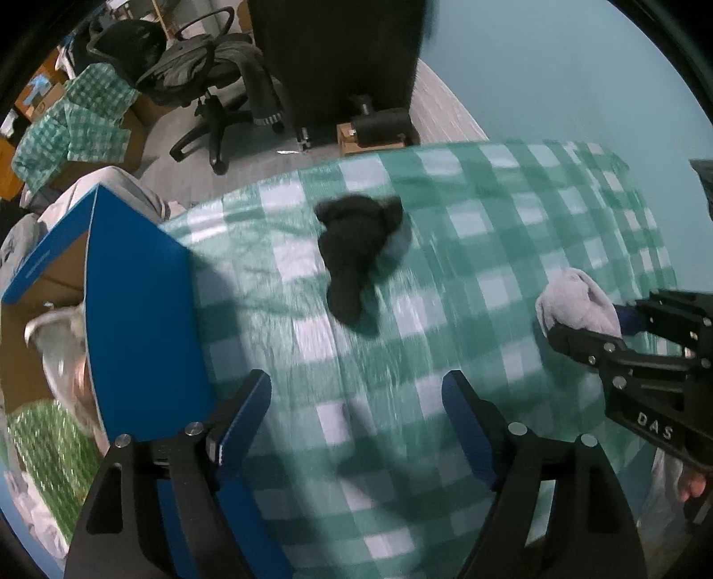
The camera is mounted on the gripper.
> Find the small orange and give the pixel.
There isn't a small orange in this view.
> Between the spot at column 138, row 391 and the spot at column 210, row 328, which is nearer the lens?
The spot at column 138, row 391.
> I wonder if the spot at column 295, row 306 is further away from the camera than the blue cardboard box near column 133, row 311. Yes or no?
Yes.
